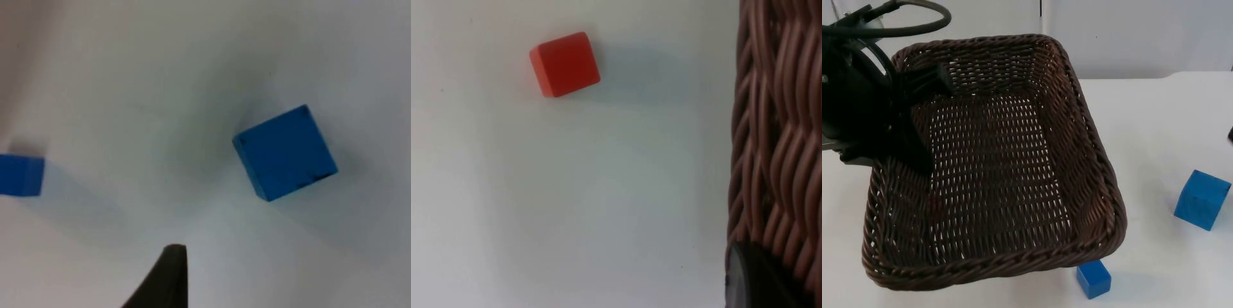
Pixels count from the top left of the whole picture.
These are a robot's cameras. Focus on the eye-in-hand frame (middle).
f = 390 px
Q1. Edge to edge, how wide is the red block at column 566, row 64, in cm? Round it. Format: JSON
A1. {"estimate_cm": 4}

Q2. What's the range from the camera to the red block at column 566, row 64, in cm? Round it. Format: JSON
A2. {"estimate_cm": 22}

